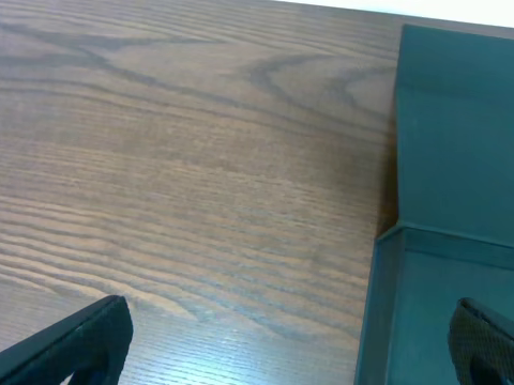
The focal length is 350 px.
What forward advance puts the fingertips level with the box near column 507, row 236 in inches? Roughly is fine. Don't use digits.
Five inches
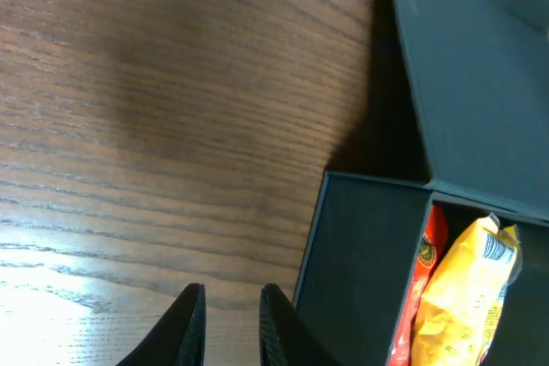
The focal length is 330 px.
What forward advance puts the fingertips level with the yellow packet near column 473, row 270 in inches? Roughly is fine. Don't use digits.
Four inches
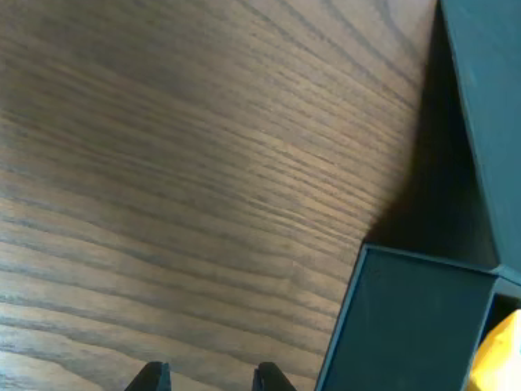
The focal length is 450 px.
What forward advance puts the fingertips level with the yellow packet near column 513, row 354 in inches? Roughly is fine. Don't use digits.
Six inches
